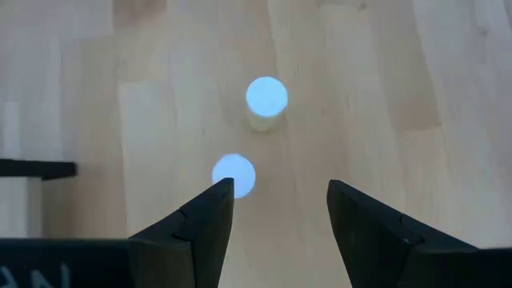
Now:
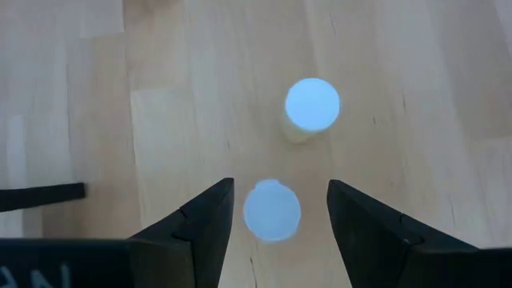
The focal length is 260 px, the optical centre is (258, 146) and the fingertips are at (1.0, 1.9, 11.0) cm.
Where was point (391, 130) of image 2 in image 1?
[336, 122]
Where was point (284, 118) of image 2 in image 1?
[246, 109]
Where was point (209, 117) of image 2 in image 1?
[185, 108]
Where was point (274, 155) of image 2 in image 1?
[241, 141]
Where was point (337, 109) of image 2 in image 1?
[285, 101]
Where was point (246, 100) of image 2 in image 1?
[215, 94]
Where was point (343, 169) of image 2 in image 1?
[297, 152]
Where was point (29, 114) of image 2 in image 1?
[24, 102]
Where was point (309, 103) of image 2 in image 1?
[263, 96]
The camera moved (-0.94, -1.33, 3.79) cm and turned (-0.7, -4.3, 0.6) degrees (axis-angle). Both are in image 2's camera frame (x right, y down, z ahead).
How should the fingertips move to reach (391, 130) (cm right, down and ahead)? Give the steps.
Same point in image 1: (336, 122)
Lens distortion: small
Corrected for the turn = (336, 122) rotated by (0.7, 4.3, -0.6) degrees = (358, 117)
Disparity in x = 358 - 391 = -33 px
Pixels from centre = 358 - 258 = 100 px
Depth = (focal length * move right - pixels from centre * move ahead) / disparity = (260 * (-0.94) - 100 * 3.79) / (-33) = (-244.4 - 379) / (-33) = -623.4 / (-33) = 18.9 cm
Right of the camera = (x - centre x) * depth / focal length = (391 - 258) * 18.9 / 260 = 9.7 cm
Down from the camera = (y - centre y) * depth / focal length = (130 - 146) * 18.9 / 260 = -1.2 cm
Offset = (right, down, depth) - fingertips = (9.7, -1.2, 18.9) - (1.0, 1.9, 11.0) = (8.7, -3.1, 7.9) cm
Is that point where the fingertips would close? no
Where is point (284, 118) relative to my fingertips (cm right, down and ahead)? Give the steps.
Same point in image 1: (246, 109)
Lens distortion: small
Corrected for the turn = (246, 109) rotated by (0.7, 4.3, -0.6) degrees = (265, 106)
Disparity in x = 265 - 284 = -19 px
Pixels from centre = 265 - 258 = 7 px
Depth = (focal length * move right - pixels from centre * move ahead) / disparity = (260 * (-0.94) - 7 * 3.79) / (-19) = (-244.4 - 26.53) / (-19) = -270.93 / (-19) = 14.3 cm
Right of the camera = (x - centre x) * depth / focal length = (284 - 258) * 14.3 / 260 = 1.4 cm
Down from the camera = (y - centre y) * depth / focal length = (118 - 146) * 14.3 / 260 = -1.5 cm
Offset = (right, down, depth) - fingertips = (1.4, -1.5, 14.3) - (1.0, 1.9, 11.0) = (0.4, -3.4, 3.3) cm
Is that point where the fingertips would close? no
